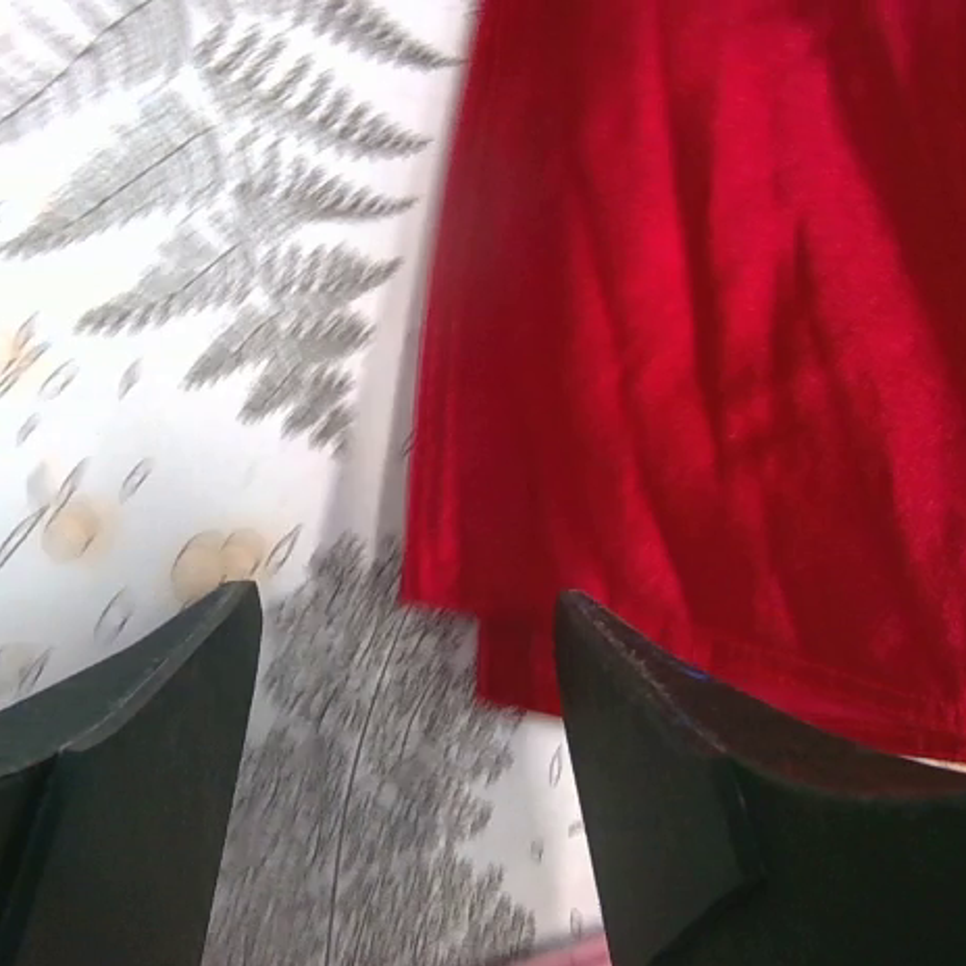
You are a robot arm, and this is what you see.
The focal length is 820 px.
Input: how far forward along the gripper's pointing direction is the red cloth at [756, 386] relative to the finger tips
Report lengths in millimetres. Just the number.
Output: 64
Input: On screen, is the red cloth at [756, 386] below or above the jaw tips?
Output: above
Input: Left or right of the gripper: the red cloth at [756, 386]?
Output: right
